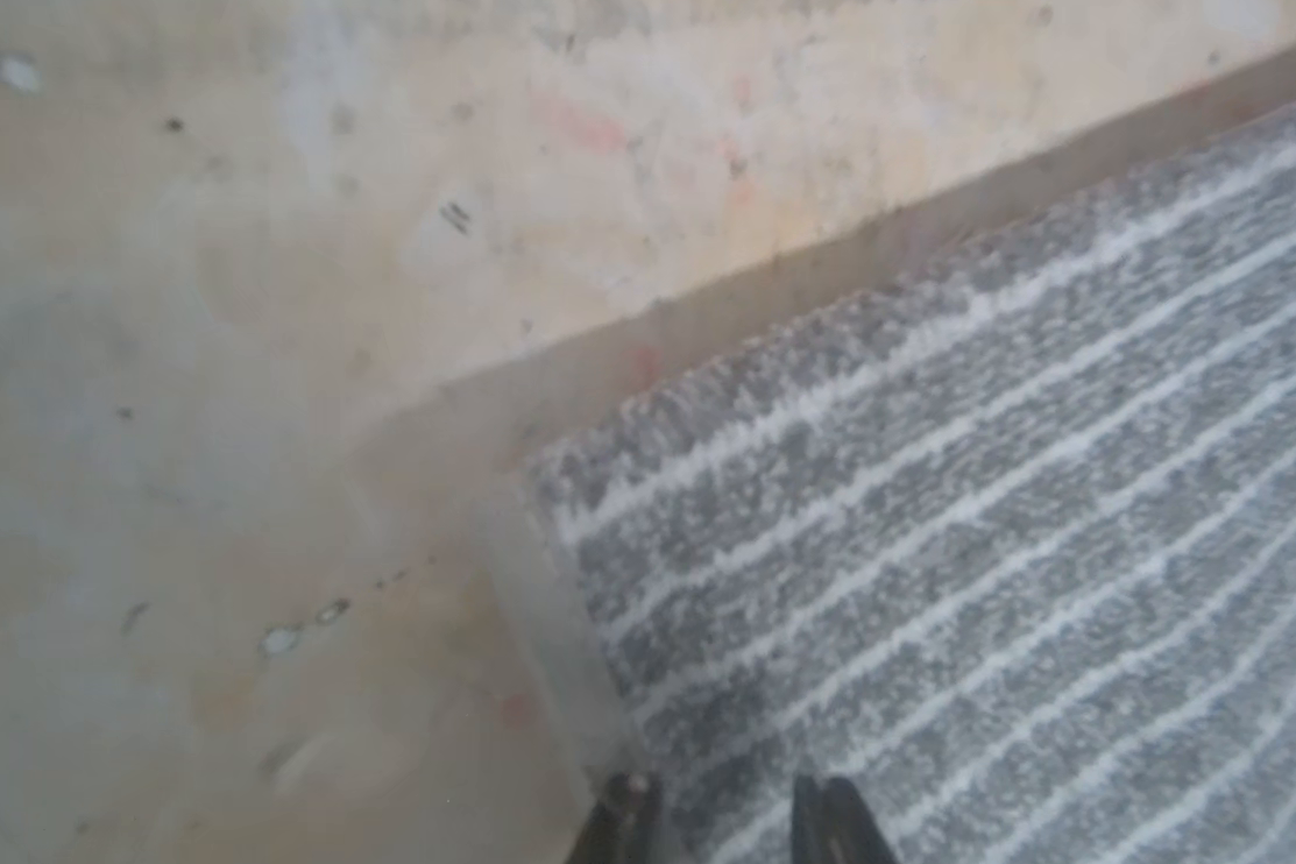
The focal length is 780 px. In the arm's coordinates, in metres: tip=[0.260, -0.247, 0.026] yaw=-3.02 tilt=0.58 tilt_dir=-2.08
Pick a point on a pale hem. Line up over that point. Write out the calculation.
Pale hem: at (566, 677)
Spot straight below the gripper: (675, 750)
Gap right in the picture ~ -0.014 m
Gap up in the picture ~ 0.010 m
Picture right, in the arm's axes = (cos(yaw), sin(yaw)) = (cos(-3.02), sin(-3.02)) = (-0.993, -0.121)
Picture up, in the arm's axes = (-sin(yaw), cos(yaw)) = (0.121, -0.993)
Move = gap right * picture right + gap up * picture up = -0.014 * (-0.993, -0.121) + 0.010 * (0.121, -0.993) = (0.015, -0.008) m
New position = tip + move = (0.260, -0.247) + (0.015, -0.008) = (0.275, -0.255) m
Distance to move = sqrt(0.015**2 + (-0.008)**2) = 0.017 m
Lined up before moving (within 0.02 m)? 0.017 < 0.02, so yes
